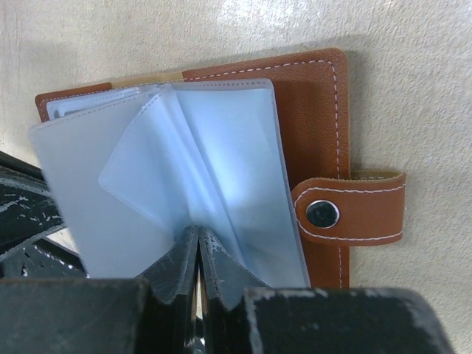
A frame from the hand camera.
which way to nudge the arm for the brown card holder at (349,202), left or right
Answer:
right
